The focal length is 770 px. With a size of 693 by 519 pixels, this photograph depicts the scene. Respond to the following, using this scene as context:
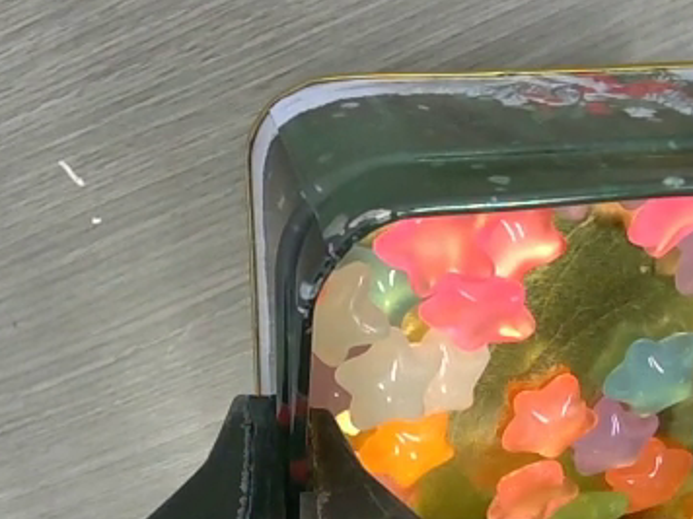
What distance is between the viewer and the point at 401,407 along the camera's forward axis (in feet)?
0.506

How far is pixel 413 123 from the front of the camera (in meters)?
0.135

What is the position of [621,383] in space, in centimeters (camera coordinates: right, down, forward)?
(5.8, 2.6, 16.2)

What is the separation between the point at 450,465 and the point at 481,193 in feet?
0.242

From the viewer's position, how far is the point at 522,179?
0.118m

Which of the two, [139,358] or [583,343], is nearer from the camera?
[583,343]

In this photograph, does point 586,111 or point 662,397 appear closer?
point 586,111

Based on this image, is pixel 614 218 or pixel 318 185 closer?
pixel 318 185

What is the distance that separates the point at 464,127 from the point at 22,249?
0.617 ft

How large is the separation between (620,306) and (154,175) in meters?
0.164

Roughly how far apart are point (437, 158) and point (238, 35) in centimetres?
15.1

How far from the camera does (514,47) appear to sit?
25.6 cm

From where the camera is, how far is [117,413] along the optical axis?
27.8 centimetres

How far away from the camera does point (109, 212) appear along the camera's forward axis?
262mm

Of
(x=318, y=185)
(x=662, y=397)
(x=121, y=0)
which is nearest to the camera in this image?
(x=318, y=185)

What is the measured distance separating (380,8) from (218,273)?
0.102m

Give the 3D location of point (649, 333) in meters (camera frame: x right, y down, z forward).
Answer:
(0.062, 0.015, 0.159)

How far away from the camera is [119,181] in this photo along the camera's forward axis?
0.853 ft

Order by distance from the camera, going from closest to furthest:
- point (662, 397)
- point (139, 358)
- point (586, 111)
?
point (586, 111) → point (662, 397) → point (139, 358)

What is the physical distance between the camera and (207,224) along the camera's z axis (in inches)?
10.40

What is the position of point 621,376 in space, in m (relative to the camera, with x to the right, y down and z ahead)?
(0.058, 0.025, 0.161)

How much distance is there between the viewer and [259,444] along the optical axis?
0.114 meters

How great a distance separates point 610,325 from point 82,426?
0.201 m
